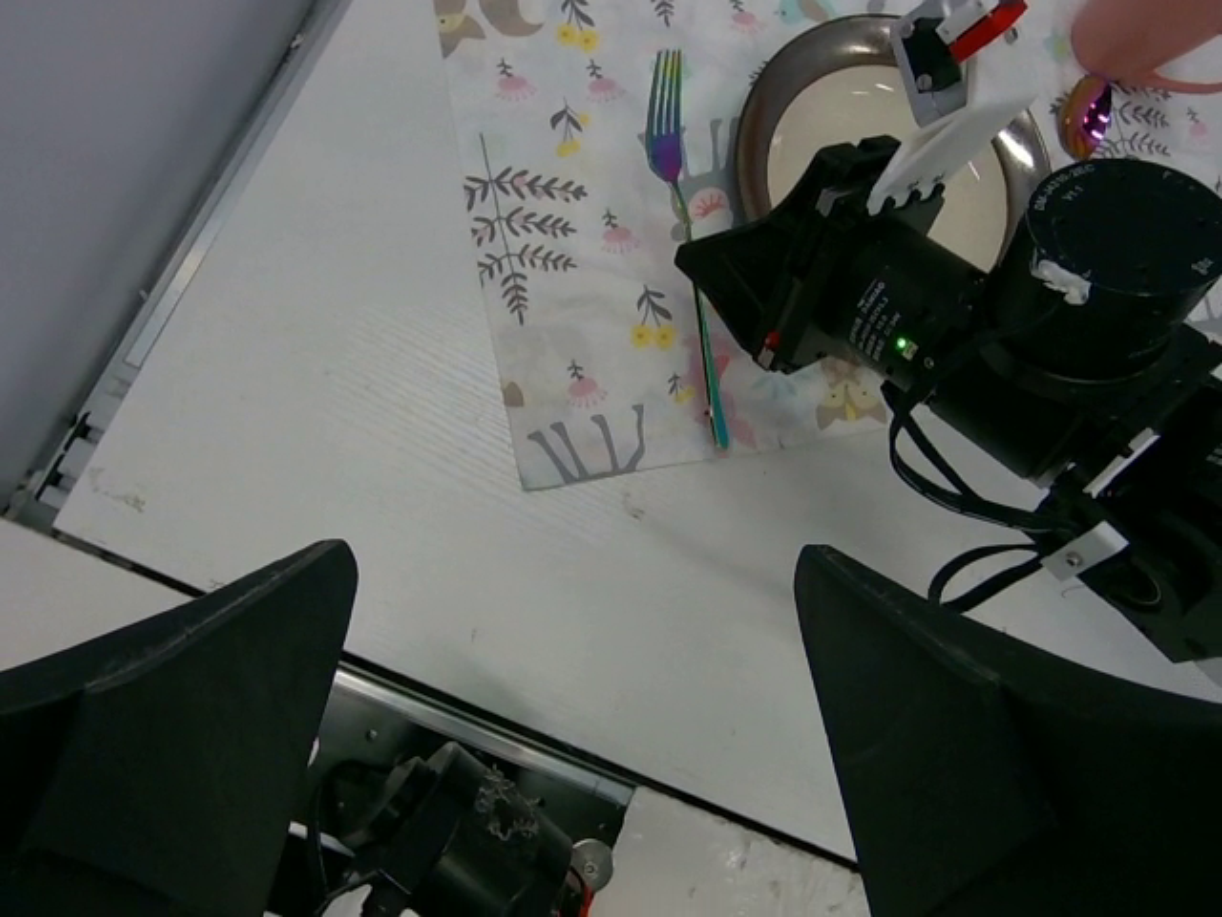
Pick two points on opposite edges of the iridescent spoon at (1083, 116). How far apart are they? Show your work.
Real span ≈ 3.4 cm
Edges: (1060, 108), (1106, 125)
Span in the image = √((1106 - 1060)² + (125 - 108)²) = 49 px
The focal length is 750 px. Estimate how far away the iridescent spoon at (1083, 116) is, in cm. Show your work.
Depth = focal length · real span / span in the image = 750 · 3.4 / 49 = 52.0 cm
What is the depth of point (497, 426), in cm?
43.9
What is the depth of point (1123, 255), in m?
0.213
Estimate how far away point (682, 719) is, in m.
0.442
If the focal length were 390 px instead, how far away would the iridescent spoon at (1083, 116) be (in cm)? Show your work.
Depth = focal length · real span / span in the image = 390 · 3.4 / 49 = 27.1 cm
